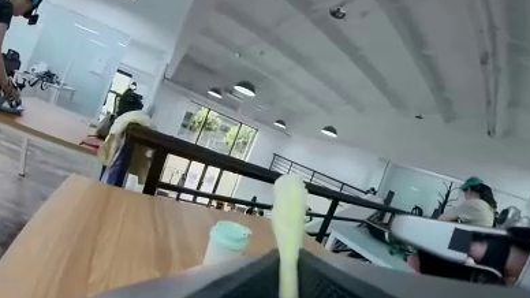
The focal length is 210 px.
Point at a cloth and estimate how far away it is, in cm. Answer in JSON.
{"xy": [293, 261], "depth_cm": 10.1}
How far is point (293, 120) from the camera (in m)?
7.185
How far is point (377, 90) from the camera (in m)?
4.692
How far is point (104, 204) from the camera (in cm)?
54.9
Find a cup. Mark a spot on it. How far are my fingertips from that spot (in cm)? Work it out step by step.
Where the fingertips would meet: pixel (295, 244), depth: about 11.0 cm
Cup: pixel (228, 238), depth: about 40.4 cm
Ahead = object depth - fingertip depth = 40.4 - 11.0 = 29.4 cm
Right of the fingertips: about -11.7 cm
Down from the fingertips: about 13.3 cm
Straight-line distance = sqrt(ahead^2 + right^2 + down^2) = sqrt(29.4^2 + (-11.7)^2 + 13.3^2) = 34.3 cm
